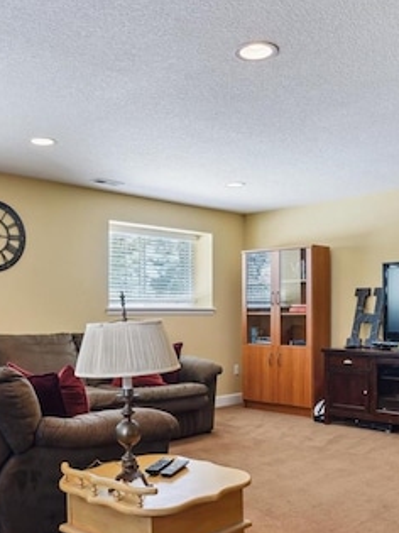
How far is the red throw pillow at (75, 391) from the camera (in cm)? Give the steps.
Opposite edges: (67, 365), (79, 415)
True size ≈ 23.7 cm
Apparent size = √((79 − 67)² + (415 − 365)²) = 51 px
Focal length ≈ 580 px
Distance from the camera = focal length × true size ÷ apparent size = 580 × 23.7 ÷ 51 = 269.5 cm
